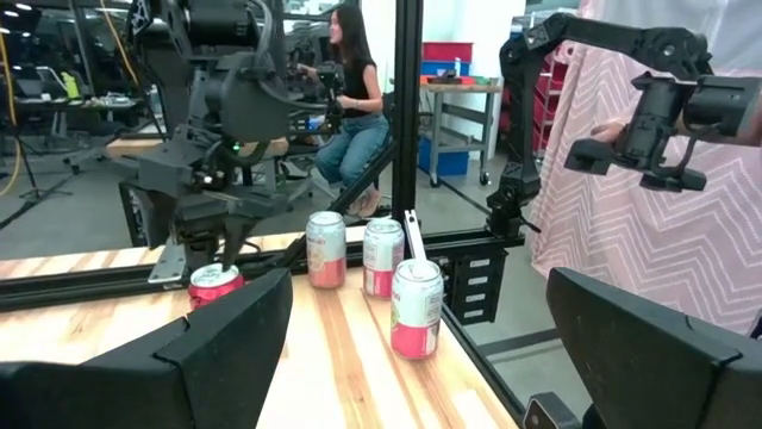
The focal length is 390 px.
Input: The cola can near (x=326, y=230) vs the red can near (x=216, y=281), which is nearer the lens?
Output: the red can
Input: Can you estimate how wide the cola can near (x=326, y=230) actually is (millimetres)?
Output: 63 millimeters
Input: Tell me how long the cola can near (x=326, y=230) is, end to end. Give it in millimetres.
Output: 132 millimeters
